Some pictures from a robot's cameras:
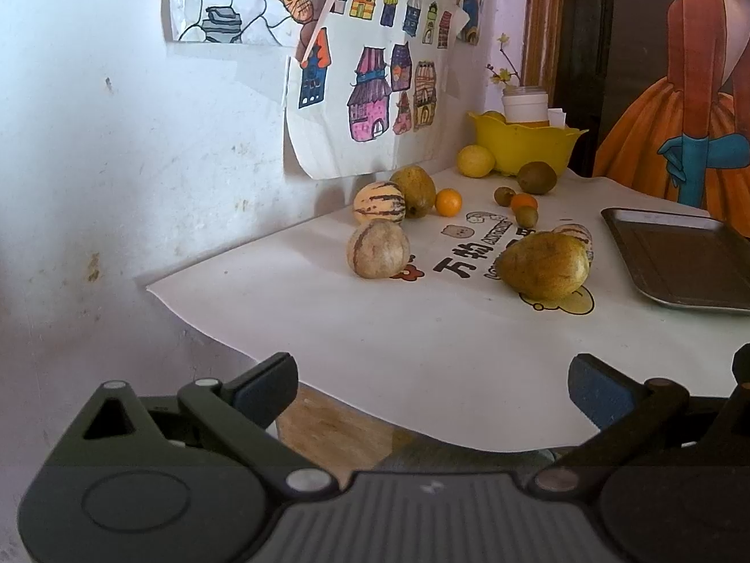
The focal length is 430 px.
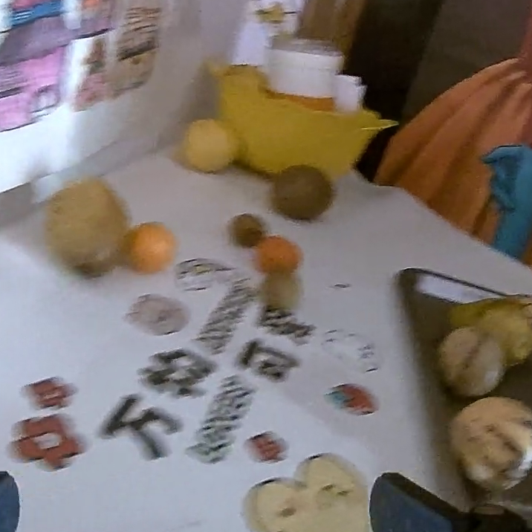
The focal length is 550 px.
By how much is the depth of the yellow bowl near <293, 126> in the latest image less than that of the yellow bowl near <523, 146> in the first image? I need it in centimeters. 15.4cm.
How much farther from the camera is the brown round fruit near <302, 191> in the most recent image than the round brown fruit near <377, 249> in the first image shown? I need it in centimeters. 18.6cm.
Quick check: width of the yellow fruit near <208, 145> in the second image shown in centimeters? 5.6cm.
